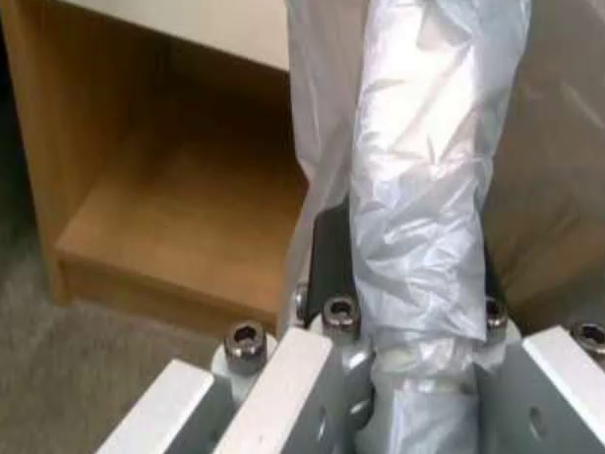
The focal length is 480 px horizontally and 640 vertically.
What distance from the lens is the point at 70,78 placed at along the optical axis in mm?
465

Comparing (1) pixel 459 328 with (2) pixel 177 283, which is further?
(2) pixel 177 283

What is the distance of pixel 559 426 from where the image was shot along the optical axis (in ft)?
0.251

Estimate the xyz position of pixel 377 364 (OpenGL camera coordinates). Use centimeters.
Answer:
(1.6, -2.1, -10.0)

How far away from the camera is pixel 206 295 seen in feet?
1.630

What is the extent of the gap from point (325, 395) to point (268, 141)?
0.573m

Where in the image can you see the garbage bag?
[427,159]

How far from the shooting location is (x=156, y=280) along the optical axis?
0.500 meters

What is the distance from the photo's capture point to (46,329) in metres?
0.520

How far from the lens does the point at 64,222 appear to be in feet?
1.664

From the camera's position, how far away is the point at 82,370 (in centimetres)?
50.2

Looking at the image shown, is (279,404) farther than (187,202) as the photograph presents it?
No

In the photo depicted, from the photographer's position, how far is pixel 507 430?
9.2 cm

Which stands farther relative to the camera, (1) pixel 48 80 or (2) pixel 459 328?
(1) pixel 48 80

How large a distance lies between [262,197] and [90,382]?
23.1 cm

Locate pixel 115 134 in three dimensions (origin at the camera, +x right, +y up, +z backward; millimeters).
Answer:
(-218, 83, -579)

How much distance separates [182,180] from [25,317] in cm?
19.1

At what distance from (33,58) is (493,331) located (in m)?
0.418
